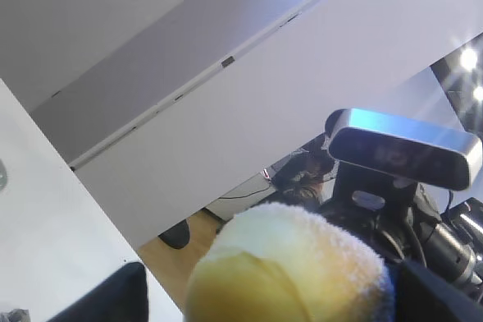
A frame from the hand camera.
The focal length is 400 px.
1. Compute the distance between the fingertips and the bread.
It's 26 mm.
